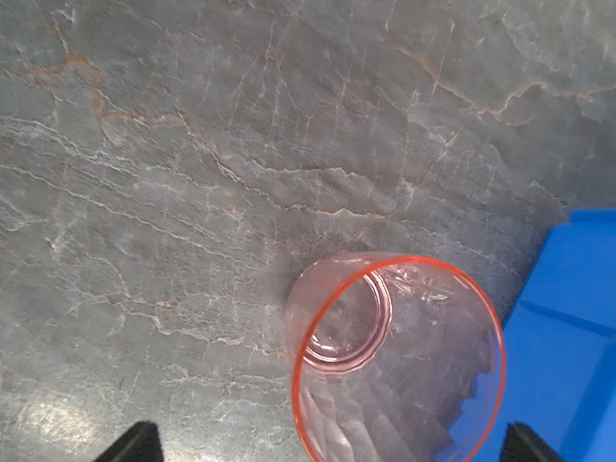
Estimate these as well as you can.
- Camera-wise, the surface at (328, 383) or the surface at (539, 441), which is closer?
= surface at (539, 441)
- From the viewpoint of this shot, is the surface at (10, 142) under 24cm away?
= Yes
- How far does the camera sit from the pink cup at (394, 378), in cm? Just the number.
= 23.4
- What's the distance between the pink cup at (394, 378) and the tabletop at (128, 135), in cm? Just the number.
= 19.7
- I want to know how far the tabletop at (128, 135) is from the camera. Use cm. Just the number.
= 19.6
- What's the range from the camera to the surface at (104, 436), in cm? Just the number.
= 20.2
